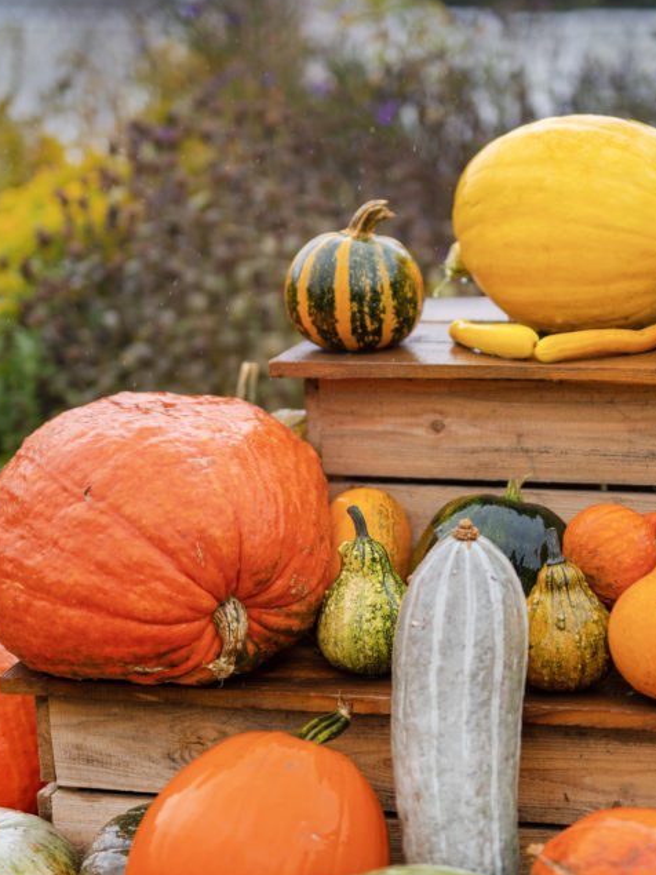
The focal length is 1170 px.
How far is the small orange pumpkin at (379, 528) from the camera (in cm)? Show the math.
Endpoints: (336, 496), (404, 578)
Real span ≈ 23.7 cm
Apparent span = √((404 − 336)² + (578 − 496)²) = 107 px
Distance = focal length × real span ÷ apparent span = 1170 × 23.7 ÷ 107 = 259.1 cm
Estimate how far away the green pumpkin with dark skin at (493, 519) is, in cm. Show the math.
Endpoints: (413, 549), (562, 549)
Real span ≈ 30.4 cm
Apparent span = 562 − 413 = 149 px
Distance = focal length × real span ÷ apparent span = 1170 × 30.4 ÷ 149 = 238.7 cm
